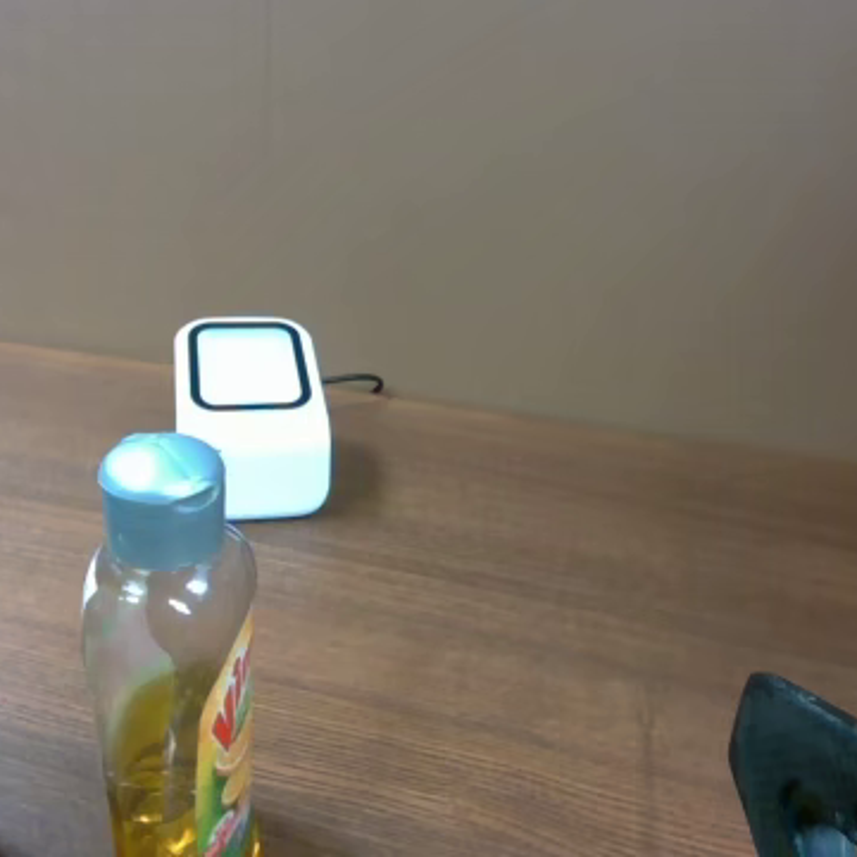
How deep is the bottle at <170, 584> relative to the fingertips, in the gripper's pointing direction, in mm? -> 90 mm
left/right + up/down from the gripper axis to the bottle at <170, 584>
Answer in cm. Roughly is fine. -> 5 cm to the left / 5 cm down
